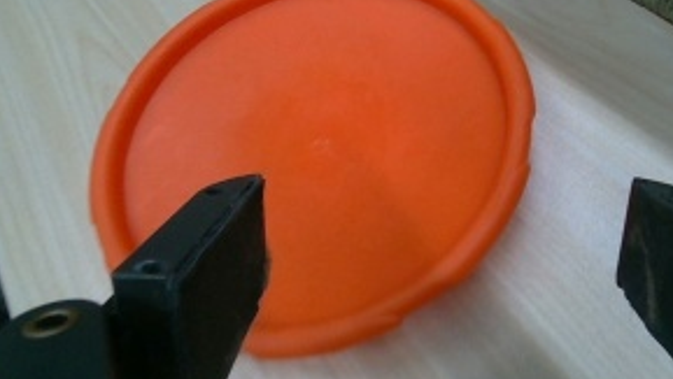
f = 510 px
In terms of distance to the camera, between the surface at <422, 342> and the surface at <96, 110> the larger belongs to the surface at <96, 110>.
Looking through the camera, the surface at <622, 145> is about 0.153 meters away.
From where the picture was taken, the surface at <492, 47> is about 0.163 meters away.
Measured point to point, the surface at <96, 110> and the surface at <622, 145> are 0.212 meters apart.
